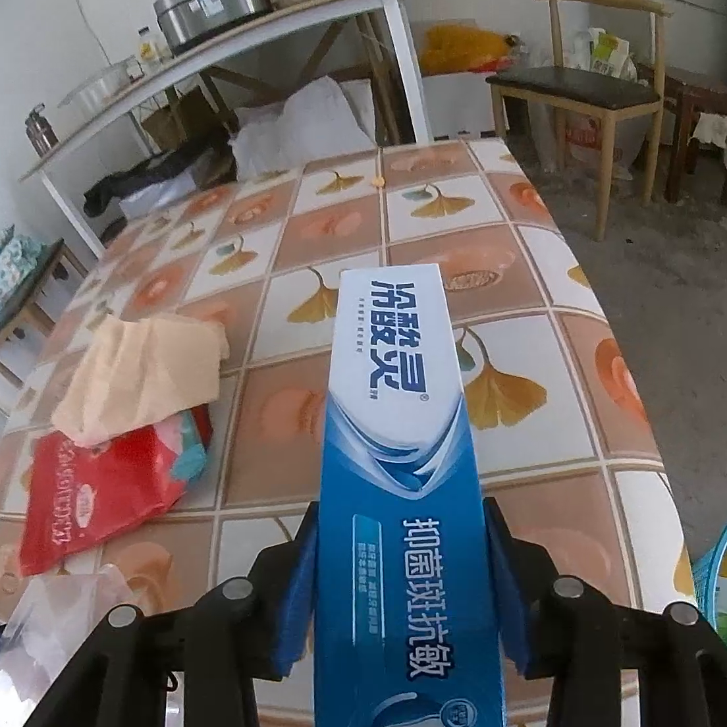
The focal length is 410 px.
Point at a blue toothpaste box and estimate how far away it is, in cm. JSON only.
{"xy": [409, 681], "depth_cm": 7.9}
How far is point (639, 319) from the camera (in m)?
0.785
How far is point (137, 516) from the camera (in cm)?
19.6
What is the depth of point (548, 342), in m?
0.203
